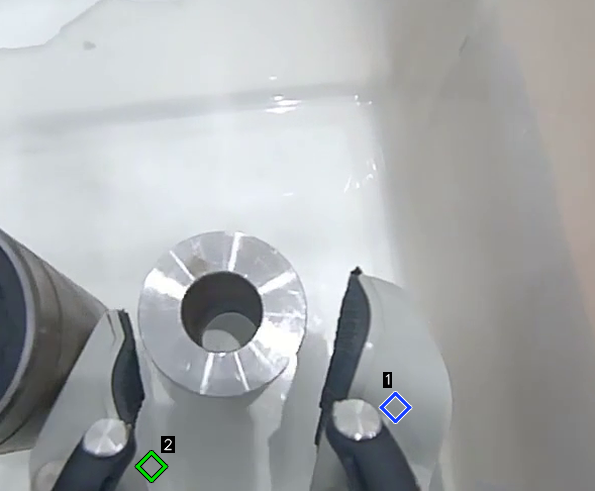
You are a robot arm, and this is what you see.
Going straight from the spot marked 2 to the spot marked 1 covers 9cm.
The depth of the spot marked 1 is 10cm.
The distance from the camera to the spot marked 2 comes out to 14cm.
